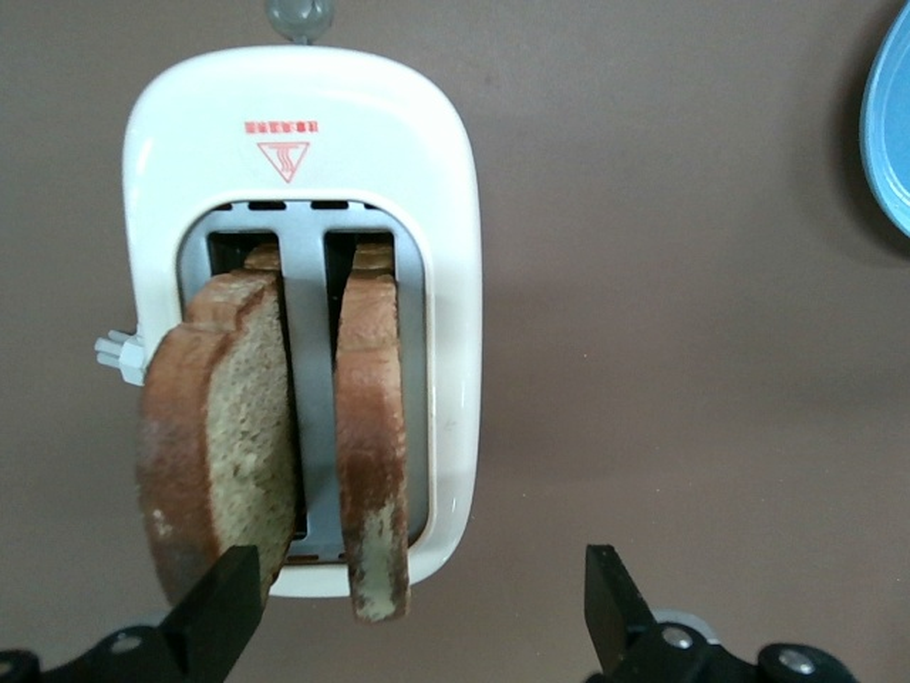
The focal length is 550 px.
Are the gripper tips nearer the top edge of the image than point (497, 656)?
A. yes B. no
A. yes
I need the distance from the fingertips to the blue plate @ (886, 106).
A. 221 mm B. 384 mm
B. 384 mm
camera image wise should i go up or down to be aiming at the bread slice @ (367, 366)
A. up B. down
A. up
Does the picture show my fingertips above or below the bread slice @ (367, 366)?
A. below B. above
A. below
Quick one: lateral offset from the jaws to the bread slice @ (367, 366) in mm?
15 mm to the left.
